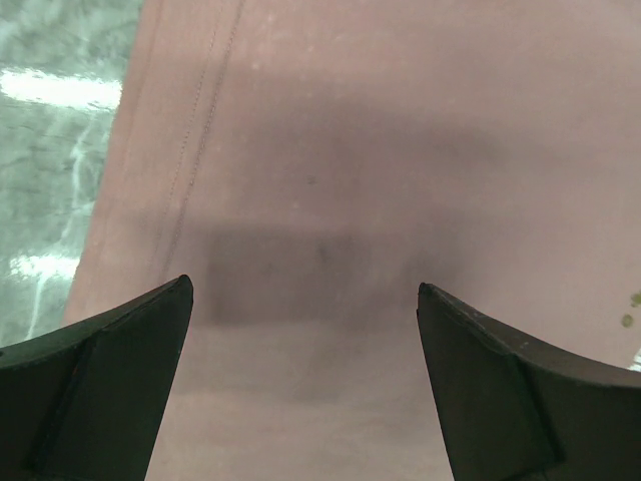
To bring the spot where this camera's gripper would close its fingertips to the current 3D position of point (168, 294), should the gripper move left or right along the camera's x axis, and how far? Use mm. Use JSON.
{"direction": "left", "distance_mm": 43}

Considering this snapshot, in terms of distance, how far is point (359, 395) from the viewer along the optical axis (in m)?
0.204

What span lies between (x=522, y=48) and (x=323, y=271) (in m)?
0.133

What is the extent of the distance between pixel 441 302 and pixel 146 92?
133 mm

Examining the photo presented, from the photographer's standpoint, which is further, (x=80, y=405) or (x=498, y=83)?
(x=498, y=83)

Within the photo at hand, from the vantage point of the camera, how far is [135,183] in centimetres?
15.8

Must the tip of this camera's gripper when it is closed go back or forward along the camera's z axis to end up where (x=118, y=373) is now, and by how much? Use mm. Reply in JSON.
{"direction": "back", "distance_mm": 52}

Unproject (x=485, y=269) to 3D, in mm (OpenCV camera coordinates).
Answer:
(84, 13, 198)

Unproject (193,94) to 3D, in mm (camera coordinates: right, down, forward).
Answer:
(-49, -58, 153)

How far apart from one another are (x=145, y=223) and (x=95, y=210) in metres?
0.020

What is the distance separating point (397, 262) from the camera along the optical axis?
18.8 centimetres

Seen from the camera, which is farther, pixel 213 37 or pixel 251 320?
pixel 251 320

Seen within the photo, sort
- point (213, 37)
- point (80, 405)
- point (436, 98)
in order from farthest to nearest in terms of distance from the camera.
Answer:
point (436, 98), point (213, 37), point (80, 405)

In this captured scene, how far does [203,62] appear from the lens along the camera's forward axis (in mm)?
151

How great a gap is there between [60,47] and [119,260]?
82mm

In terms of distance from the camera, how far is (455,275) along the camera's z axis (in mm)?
196

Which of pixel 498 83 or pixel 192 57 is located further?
pixel 498 83

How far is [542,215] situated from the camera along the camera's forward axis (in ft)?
0.644

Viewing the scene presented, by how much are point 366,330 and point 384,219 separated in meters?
0.056

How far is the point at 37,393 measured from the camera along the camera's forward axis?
6.9cm

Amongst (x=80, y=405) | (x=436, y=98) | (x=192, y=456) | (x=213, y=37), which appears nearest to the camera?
(x=80, y=405)

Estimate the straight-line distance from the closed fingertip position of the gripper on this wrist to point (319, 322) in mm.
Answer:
45

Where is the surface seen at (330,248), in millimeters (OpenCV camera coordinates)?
(5, 2, 180)

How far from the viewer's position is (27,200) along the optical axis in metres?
0.152

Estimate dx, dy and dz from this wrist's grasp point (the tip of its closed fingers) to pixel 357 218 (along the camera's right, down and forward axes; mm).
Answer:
(23, -29, 30)

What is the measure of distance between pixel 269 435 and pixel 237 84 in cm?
16.8

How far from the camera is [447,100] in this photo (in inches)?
6.78
